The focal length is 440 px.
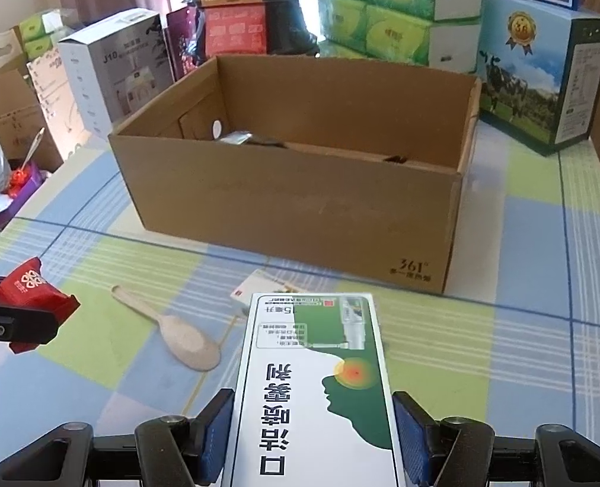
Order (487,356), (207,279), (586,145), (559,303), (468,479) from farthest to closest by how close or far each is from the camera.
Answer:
1. (586,145)
2. (207,279)
3. (559,303)
4. (487,356)
5. (468,479)

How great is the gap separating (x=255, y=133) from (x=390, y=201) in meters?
0.326

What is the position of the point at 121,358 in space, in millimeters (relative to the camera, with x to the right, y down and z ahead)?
(-160, 99, 364)

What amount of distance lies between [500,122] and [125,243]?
0.528 metres

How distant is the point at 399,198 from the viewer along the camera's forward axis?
32.8 cm

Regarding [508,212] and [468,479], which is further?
[508,212]

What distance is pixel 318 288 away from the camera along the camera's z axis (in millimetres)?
405

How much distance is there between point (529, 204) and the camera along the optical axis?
0.465m

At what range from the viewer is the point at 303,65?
508mm

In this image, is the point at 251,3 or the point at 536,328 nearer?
the point at 536,328

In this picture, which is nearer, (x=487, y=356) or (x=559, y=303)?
(x=487, y=356)

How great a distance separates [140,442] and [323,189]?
0.289 m

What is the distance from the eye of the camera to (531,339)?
337 millimetres

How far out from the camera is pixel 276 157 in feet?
1.136

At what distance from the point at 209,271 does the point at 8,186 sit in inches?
40.29

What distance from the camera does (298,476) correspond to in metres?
0.094

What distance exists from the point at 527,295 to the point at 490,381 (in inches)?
4.13

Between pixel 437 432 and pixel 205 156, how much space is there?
0.329m

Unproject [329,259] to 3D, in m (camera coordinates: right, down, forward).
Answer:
(0.027, 0.015, 0.407)

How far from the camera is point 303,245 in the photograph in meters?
0.410

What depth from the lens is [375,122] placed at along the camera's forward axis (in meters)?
0.523

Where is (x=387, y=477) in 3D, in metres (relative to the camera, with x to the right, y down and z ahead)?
(0.020, 0.054, 0.092)

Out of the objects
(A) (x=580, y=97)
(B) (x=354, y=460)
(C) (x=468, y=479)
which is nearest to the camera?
(C) (x=468, y=479)
